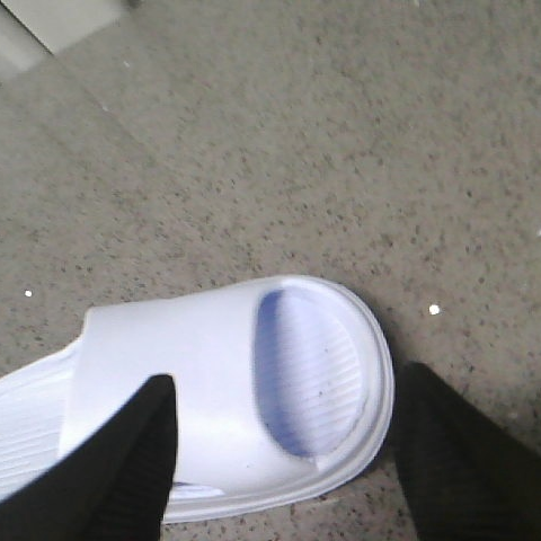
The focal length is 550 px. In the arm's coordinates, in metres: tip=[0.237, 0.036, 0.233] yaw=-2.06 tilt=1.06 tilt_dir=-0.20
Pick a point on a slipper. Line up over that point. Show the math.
Slipper: at (276, 361)
Where the gripper would land: (436, 508)
Error right in the picture ~ -0.051 m
Error up in the picture ~ 0.060 m
Picture right, in the arm's axes = (cos(yaw), sin(yaw)) = (cos(-2.06), sin(-2.06)) = (-0.470, -0.883)
Picture up, in the arm's axes = (-sin(yaw), cos(yaw)) = (0.883, -0.470)
Move = error right * picture right + error up * picture up = -0.051 * (-0.470, -0.883) + 0.060 * (0.883, -0.470) = (0.077, 0.017) m
Goal = tip + move = (0.237, 0.036) + (0.077, 0.017) = (0.314, 0.053) m
Distance to move = sqrt(0.077**2 + 0.017**2) = 0.079 m
Already lined up (within 0.02 m)? 0.079 >= 0.02, so no
